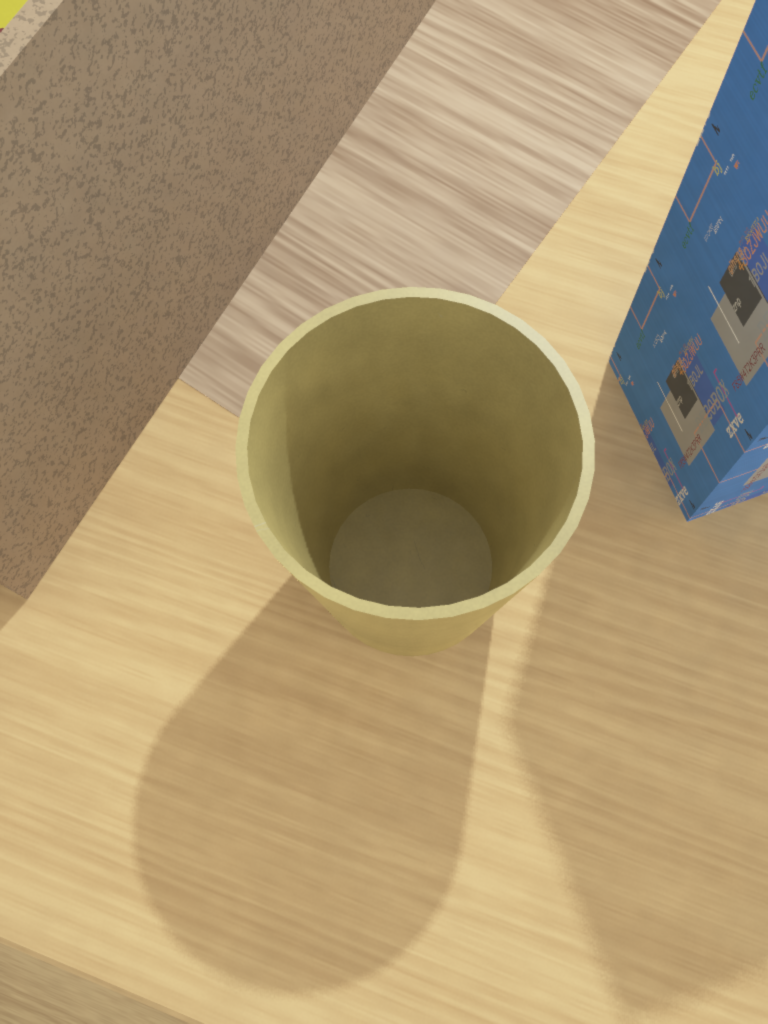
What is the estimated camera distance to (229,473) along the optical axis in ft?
1.259

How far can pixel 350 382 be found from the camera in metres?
0.305

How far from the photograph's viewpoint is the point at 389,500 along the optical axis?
37.5 centimetres

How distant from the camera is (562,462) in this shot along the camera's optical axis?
11.01 inches

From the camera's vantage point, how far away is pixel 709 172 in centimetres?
27.6

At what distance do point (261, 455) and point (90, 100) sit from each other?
0.331 feet

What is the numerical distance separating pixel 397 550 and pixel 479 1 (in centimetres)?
25.5

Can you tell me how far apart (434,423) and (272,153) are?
0.125 meters

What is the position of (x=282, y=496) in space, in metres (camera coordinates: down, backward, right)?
(-0.004, -0.299, -0.029)

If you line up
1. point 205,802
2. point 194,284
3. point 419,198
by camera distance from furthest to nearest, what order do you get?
point 419,198
point 194,284
point 205,802

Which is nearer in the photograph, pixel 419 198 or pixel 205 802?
pixel 205 802

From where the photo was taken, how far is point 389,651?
1.153 feet

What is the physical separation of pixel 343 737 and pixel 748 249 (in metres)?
0.199

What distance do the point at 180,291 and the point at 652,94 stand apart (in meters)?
0.222

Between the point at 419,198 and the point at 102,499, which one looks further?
the point at 419,198

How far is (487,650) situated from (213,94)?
7.97 inches

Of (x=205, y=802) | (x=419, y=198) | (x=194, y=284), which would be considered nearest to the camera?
(x=205, y=802)

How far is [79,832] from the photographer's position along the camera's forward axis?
13.51 inches

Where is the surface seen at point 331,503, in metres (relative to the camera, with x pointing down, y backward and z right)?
(-0.003, -0.353, -0.018)

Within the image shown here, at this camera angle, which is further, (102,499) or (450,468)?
(102,499)

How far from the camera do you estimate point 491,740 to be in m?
0.351

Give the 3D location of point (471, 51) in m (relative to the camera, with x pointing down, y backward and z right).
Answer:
(-0.198, -0.445, 0.038)

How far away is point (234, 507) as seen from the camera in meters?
0.379
